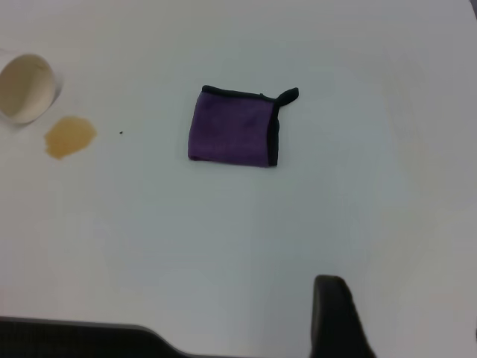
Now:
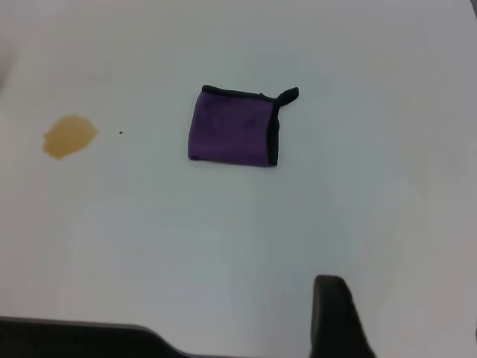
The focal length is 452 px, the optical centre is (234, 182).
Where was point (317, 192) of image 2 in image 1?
[317, 192]
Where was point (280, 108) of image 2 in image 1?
[280, 108]
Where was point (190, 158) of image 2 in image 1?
[190, 158]
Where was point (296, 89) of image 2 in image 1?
[296, 89]
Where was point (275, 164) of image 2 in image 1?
[275, 164]
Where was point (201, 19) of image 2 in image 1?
[201, 19]
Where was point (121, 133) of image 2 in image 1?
[120, 133]
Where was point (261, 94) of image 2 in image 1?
[261, 94]
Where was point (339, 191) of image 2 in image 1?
[339, 191]
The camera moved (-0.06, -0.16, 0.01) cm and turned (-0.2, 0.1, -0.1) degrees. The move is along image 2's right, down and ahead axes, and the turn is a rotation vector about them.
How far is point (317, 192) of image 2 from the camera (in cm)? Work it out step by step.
Match in image 1: (317, 192)
Lens distortion: small
Without the rotation = (317, 192) rotated by (0.2, -0.1, 0.1) degrees = (316, 191)
Shift in x = 316 - 317 = -1 px, too small to triangulate
Estimated depth ~ 55.1 cm
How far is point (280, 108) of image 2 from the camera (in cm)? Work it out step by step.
Match in image 1: (280, 108)
Lens distortion: small
Without the rotation = (280, 108) rotated by (0.2, -0.1, 0.1) degrees = (279, 106)
Shift in y = 106 - 108 = -2 px, too small to triangulate
Estimated depth ~ 61.9 cm
